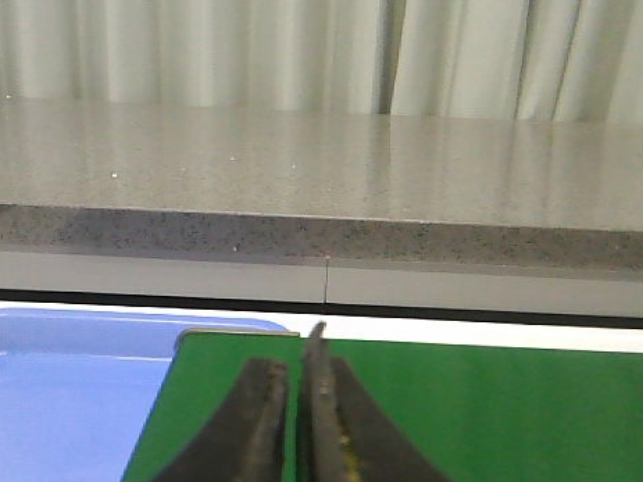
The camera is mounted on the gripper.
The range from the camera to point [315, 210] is 624 mm.
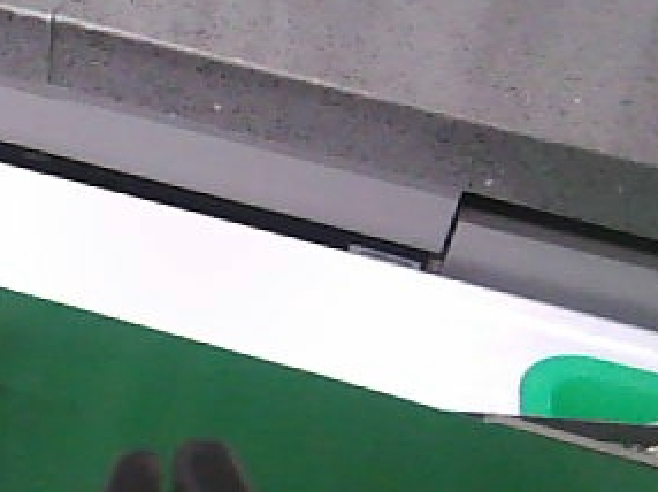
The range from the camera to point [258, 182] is 594 mm.
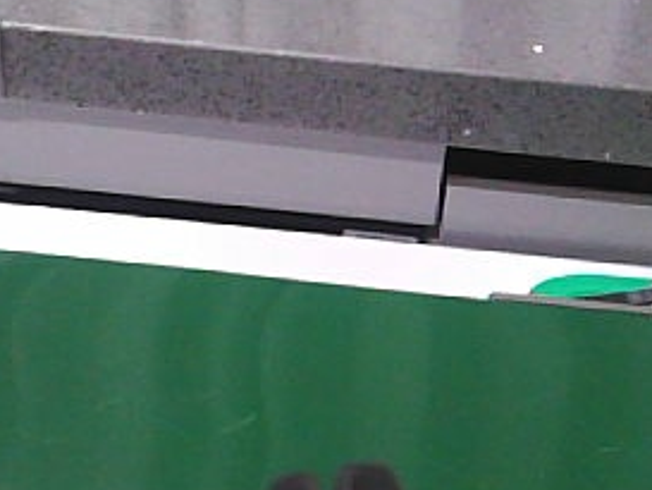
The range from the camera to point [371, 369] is 360 mm.
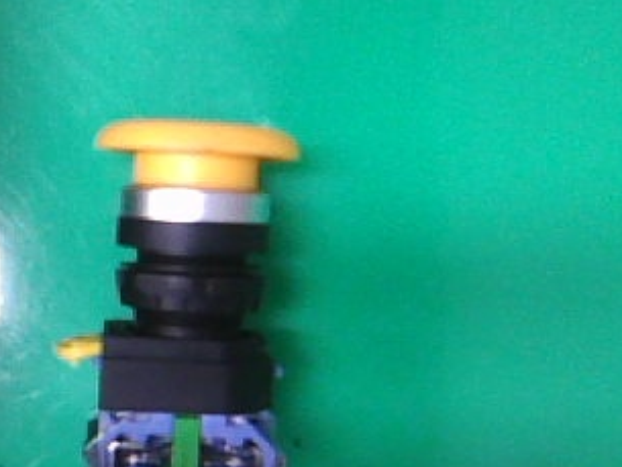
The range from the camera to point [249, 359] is 189 mm.
